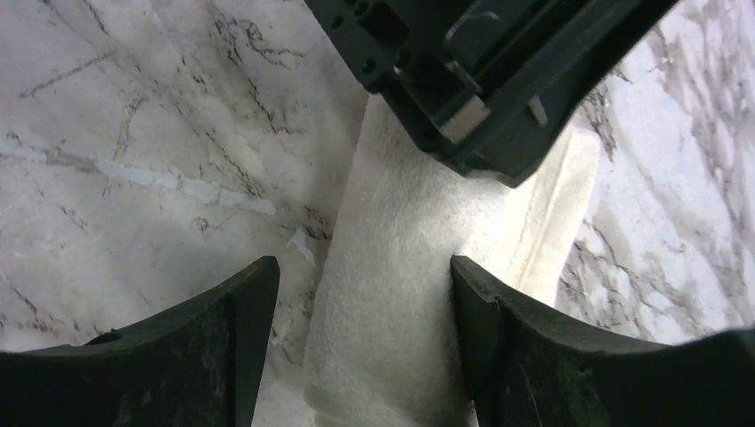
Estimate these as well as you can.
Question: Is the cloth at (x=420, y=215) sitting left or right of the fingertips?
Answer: right

